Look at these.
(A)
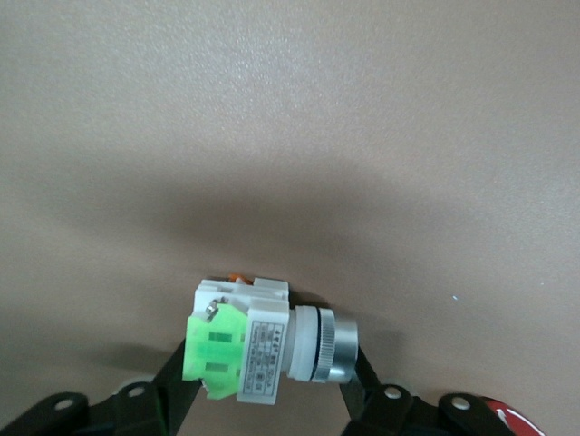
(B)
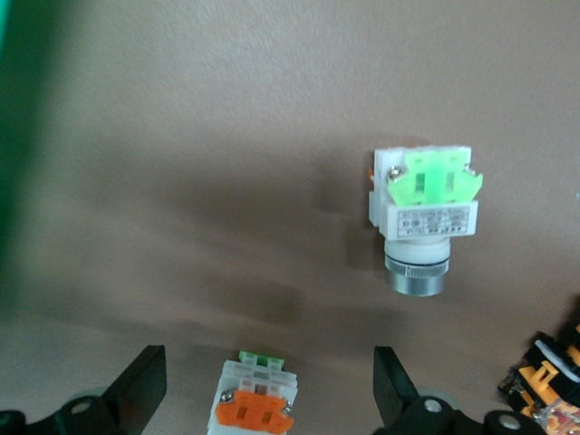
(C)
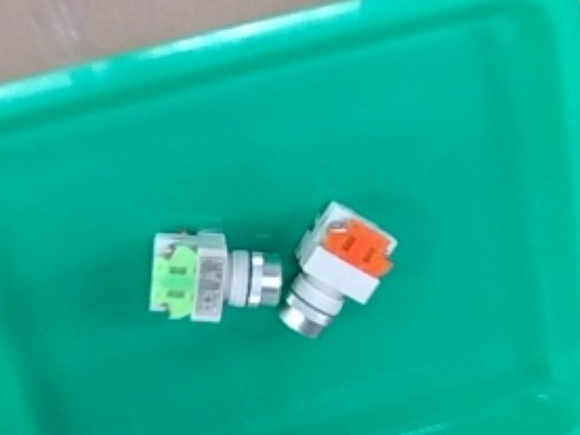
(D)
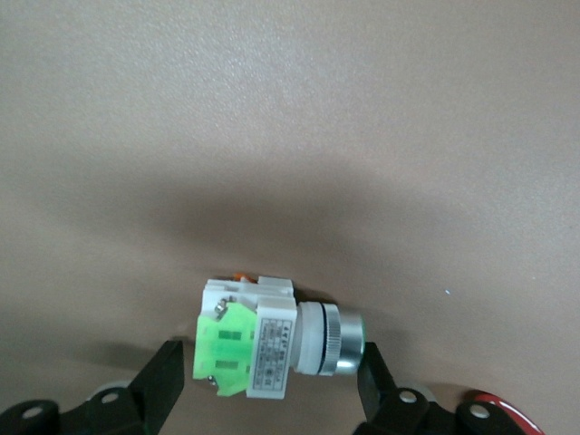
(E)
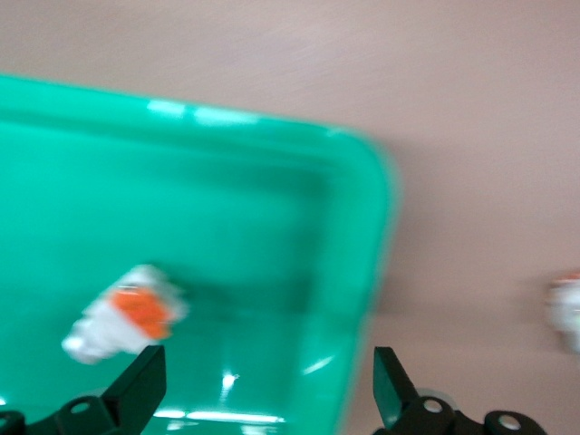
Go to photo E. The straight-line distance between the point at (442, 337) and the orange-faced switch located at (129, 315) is 0.207 metres.
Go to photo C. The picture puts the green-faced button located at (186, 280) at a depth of 0.382 metres.
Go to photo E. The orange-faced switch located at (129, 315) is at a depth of 0.203 metres.
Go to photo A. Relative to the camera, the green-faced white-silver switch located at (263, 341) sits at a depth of 0.120 metres.
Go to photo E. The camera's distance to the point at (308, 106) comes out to 0.193 metres.
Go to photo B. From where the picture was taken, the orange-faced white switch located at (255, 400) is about 0.174 metres away.
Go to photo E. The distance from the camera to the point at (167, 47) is 0.181 metres.
